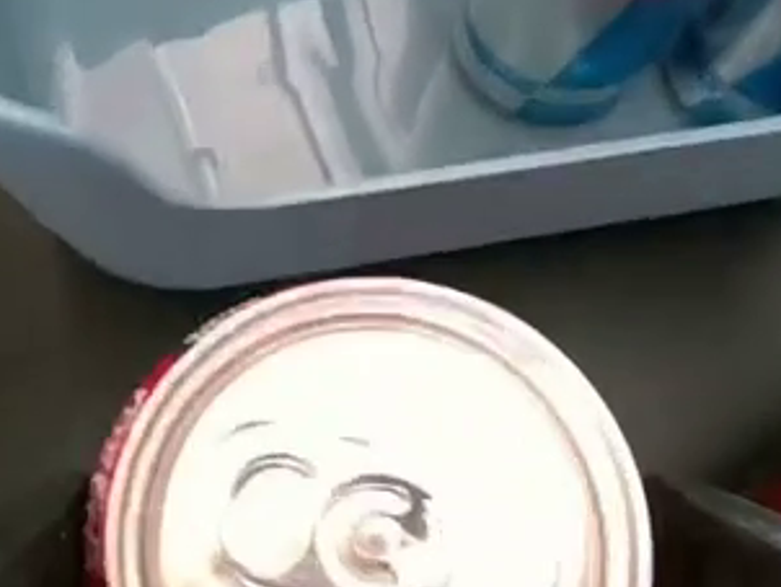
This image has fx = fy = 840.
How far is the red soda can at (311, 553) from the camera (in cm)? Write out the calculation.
Actual size ≈ 5.7 cm
Edges: (89, 553), (650, 553)
Apparent size = 650 - 89 = 561 px
Depth = focal length × actual size / apparent size = 840 × 5.7 / 561 = 8.5 cm
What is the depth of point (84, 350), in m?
0.212
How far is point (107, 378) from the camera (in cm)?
21.0
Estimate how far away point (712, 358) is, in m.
0.215
